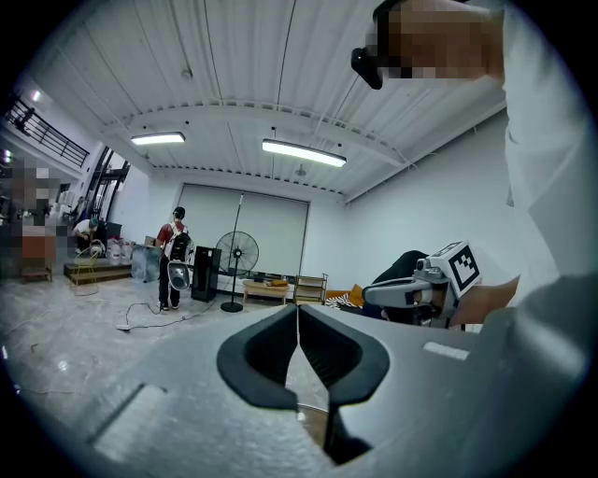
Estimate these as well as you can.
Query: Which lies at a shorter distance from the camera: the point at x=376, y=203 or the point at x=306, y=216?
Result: point at x=376, y=203
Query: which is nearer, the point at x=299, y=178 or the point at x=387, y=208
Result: point at x=387, y=208
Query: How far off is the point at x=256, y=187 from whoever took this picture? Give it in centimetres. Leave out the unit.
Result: 349
